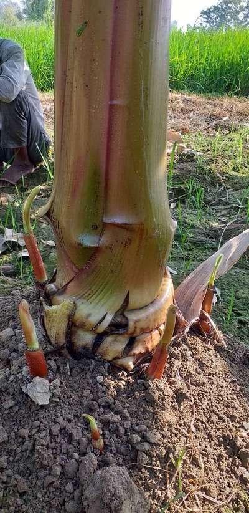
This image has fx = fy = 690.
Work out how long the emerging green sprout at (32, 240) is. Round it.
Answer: About 16cm
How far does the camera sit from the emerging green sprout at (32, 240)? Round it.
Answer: About 117cm
